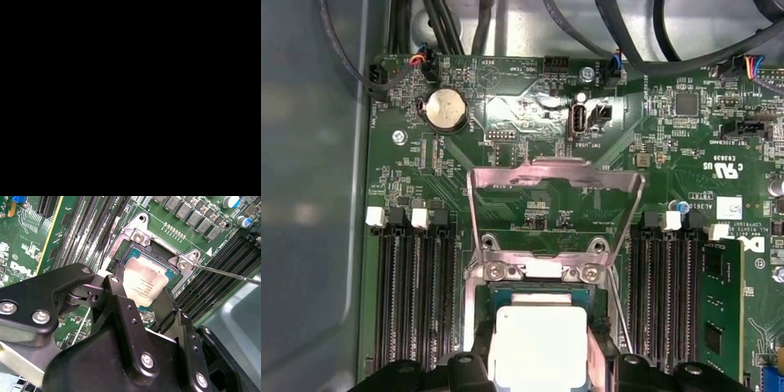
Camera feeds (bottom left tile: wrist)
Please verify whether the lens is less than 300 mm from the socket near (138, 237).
yes
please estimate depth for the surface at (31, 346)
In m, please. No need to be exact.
0.06 m
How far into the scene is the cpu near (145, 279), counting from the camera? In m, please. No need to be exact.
0.15 m
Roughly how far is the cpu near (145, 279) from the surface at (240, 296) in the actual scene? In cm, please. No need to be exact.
10 cm
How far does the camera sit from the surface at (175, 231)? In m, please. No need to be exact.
0.13 m
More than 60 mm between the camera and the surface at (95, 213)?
yes
